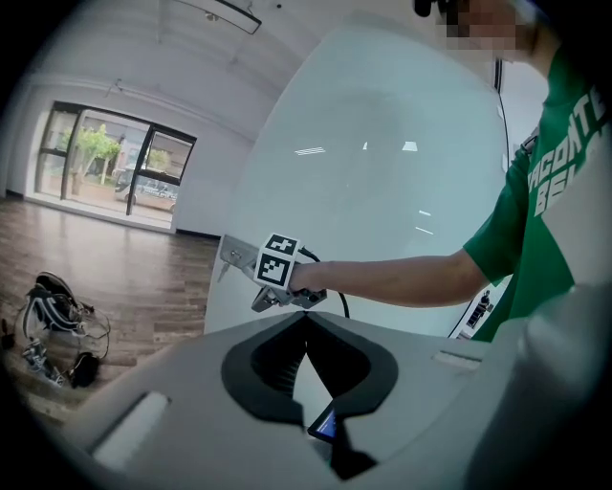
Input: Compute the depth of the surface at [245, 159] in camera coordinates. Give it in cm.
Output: 243.4 cm
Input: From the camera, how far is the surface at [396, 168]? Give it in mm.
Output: 455 mm
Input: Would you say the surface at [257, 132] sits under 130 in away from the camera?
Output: yes
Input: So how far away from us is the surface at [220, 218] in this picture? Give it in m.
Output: 2.628 m
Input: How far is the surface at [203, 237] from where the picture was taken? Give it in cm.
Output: 256.6 cm
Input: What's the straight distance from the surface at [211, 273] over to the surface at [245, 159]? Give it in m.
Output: 2.127 m
